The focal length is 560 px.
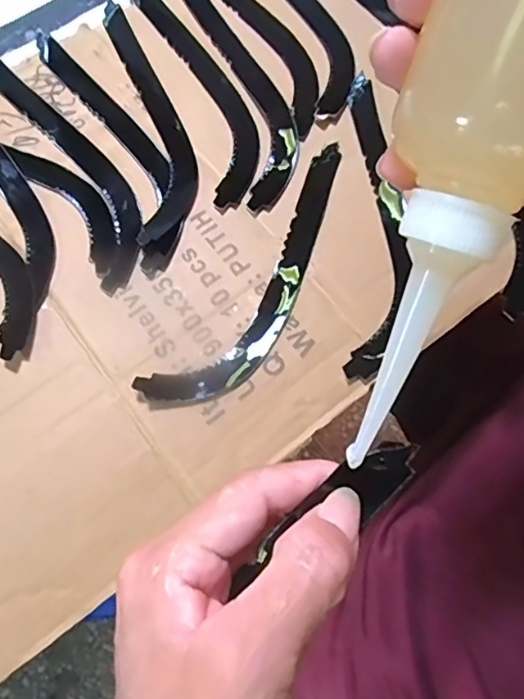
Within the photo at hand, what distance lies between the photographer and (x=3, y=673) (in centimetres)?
28.3

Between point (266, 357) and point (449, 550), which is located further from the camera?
point (449, 550)

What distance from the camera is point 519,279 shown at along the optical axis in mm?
353

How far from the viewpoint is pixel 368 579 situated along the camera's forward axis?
0.42 metres

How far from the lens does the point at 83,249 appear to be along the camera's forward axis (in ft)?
1.16

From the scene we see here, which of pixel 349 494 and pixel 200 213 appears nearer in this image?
pixel 349 494

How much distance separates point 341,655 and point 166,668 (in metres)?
0.32

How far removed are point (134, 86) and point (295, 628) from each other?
0.38 m

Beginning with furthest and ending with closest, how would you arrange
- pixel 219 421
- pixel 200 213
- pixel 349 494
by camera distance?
pixel 200 213 → pixel 219 421 → pixel 349 494

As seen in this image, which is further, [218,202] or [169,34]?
[169,34]

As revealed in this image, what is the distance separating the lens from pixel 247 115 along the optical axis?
0.39 metres

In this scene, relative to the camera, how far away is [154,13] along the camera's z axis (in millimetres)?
419

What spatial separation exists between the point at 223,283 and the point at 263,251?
0.03 meters

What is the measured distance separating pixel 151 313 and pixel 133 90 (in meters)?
0.18

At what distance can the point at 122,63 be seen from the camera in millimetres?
401

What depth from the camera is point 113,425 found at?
1.055 ft

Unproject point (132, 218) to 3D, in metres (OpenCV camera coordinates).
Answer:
(-0.085, -0.086, 0.360)

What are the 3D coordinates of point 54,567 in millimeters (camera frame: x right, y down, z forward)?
(-111, 115, 301)

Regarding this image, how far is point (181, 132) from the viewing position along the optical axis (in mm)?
384

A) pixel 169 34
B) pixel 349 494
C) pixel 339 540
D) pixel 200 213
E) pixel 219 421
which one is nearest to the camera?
pixel 339 540

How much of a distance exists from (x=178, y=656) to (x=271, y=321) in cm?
21.9

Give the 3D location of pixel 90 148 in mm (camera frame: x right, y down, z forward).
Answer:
(-119, -139, 374)

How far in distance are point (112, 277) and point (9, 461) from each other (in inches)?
4.86
